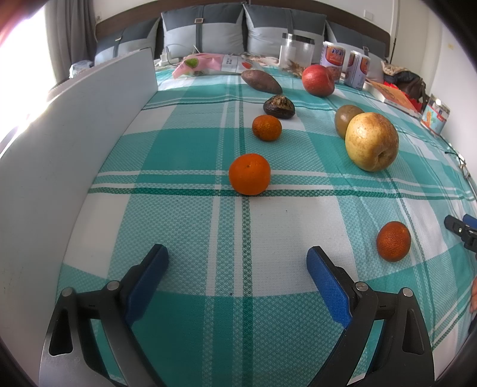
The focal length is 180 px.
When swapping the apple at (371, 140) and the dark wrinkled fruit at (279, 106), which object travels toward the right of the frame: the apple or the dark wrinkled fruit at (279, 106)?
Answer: the dark wrinkled fruit
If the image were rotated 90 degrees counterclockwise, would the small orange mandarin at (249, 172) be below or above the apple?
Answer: below
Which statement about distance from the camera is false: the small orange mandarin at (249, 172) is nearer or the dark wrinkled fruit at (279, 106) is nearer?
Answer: the dark wrinkled fruit is nearer
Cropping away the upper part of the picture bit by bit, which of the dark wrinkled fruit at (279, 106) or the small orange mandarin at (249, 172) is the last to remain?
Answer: the small orange mandarin
